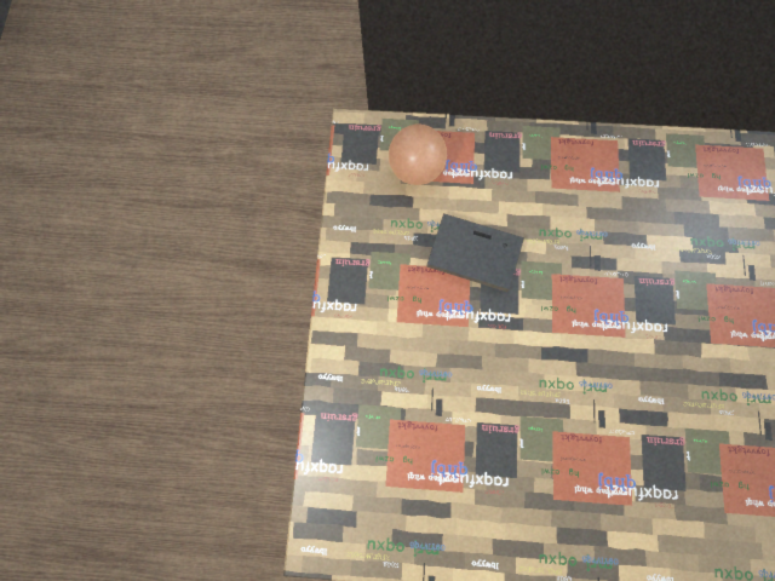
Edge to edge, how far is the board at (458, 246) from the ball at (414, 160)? About 3.9 cm
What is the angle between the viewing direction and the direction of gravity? About 13°
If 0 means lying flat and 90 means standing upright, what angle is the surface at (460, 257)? About 0°
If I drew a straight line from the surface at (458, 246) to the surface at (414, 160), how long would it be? About 10.7 cm
